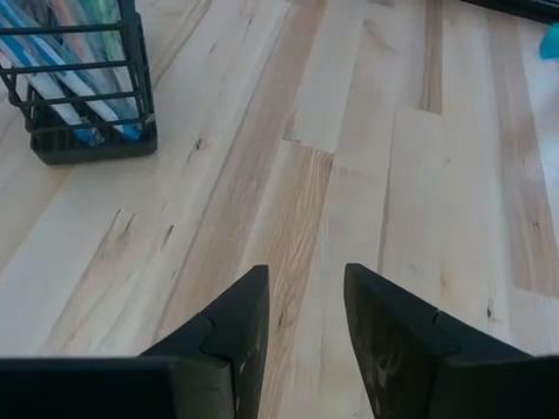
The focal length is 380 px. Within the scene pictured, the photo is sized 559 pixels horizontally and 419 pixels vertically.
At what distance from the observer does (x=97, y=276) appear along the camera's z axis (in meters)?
0.223

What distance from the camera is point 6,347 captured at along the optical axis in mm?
197

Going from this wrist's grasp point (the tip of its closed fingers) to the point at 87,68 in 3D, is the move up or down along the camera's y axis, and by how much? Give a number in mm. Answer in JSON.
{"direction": "up", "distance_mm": 97}

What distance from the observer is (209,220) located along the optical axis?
253 mm

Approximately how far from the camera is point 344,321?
0.229m

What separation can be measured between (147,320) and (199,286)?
0.035 m

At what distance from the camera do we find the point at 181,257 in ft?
0.777

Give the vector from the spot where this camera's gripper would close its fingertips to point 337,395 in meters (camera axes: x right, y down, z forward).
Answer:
(0.023, 0.083, 0.097)

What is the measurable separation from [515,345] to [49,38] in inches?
12.64

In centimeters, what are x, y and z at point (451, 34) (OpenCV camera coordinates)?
(18.8, -19.2, 41.4)

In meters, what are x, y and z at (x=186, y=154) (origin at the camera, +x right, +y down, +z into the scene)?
(-0.069, -0.041, 0.279)

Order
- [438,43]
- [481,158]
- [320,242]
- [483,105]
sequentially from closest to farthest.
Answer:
[320,242]
[481,158]
[483,105]
[438,43]

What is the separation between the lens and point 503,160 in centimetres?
32.1

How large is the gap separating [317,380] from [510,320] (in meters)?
0.136

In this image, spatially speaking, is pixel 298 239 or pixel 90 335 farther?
pixel 298 239

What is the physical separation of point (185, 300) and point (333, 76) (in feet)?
0.793

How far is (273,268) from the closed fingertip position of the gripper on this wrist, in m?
0.134

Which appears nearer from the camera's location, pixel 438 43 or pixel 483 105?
pixel 483 105

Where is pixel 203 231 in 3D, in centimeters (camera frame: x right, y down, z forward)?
(-5.0, 1.4, 24.8)

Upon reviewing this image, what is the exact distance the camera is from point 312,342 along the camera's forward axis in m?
0.220

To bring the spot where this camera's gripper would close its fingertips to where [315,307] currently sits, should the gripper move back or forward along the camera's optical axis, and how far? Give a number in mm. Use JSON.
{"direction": "forward", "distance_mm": 122}

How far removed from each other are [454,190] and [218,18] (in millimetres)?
274

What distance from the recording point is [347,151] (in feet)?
0.991

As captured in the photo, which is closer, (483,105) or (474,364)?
(474,364)

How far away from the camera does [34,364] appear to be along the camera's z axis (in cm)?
3.4

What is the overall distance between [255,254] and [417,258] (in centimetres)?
11.1

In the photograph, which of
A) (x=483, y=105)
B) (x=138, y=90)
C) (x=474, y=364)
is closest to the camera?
(x=474, y=364)
